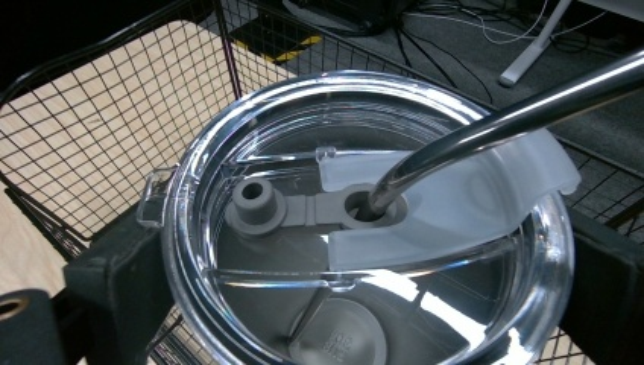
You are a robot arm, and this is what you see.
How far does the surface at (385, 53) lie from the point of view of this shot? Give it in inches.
Somewhere near 59.0 inches.

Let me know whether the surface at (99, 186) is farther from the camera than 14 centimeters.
Yes

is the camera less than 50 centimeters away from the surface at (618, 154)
No

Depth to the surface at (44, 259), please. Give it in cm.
Depth: 29.3 centimeters.

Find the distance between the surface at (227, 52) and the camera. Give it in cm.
Roughly 31.9 centimeters.

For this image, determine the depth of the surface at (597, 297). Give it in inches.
2.5 inches or so.

